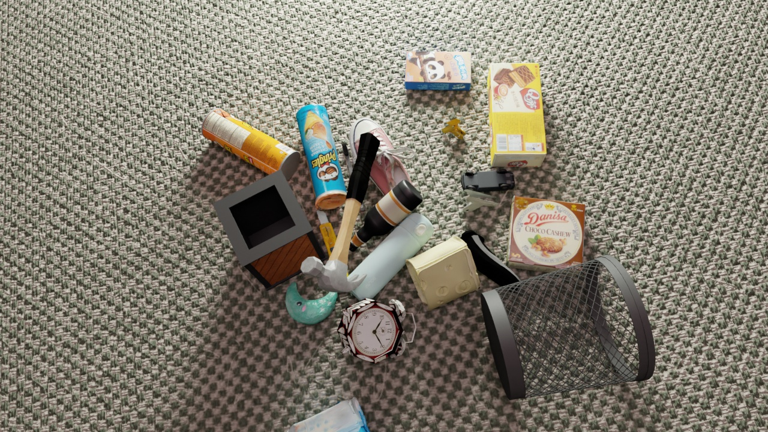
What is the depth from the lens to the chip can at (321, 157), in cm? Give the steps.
Edges: (310, 104), (333, 209)
Real size across the view ≈ 23.0 cm
Size in pixels = √((333 - 310)² + (209 - 104)²) = 107 px
Focal length ≈ 550 px
Depth = focal length × real size / size in pixels = 550 × 23.0 / 107 = 118.2 cm
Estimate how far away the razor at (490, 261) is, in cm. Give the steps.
Edges: (462, 233), (508, 284)
Real size across the view ≈ 13.7 cm
Size in pixels = √((508 - 462)² + (284 - 233)²) = 69 px
Depth = focal length × real size / size in pixels = 550 × 13.7 / 69 = 109.2 cm
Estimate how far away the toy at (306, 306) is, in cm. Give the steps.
Edges: (285, 295), (334, 307)
Real size across the view ≈ 10.1 cm
Size in pixels = √((334 - 285)² + (307 - 295)²) = 50 px
Depth = focal length × real size / size in pixels = 550 × 10.1 / 50 = 111.1 cm
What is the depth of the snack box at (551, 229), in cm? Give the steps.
Edges: (509, 233), (583, 233)
Real size across the view ≈ 14.9 cm
Size in pixels = 583 - 509 = 74 px
Depth = focal length × real size / size in pixels = 550 × 14.9 / 74 = 110.7 cm
